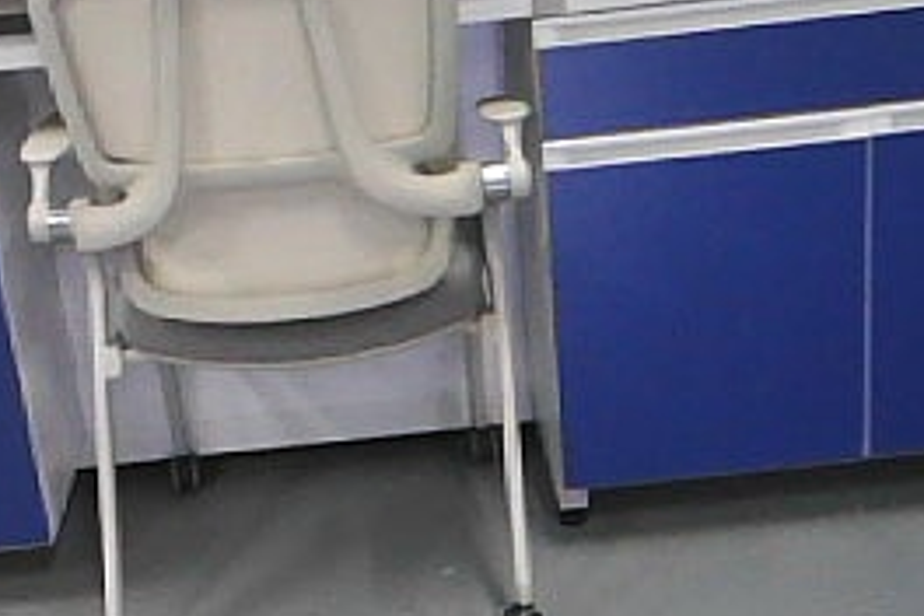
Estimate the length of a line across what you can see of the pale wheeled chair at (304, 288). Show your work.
Actual size ~ 50.4 cm
Edge pixels: (84, 307), (513, 271)
Size in the image = sqrt((513 - 84)**2 + (307 - 271)**2) = 431 px
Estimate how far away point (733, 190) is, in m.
2.05
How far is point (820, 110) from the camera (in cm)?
201.8
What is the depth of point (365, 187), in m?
1.80
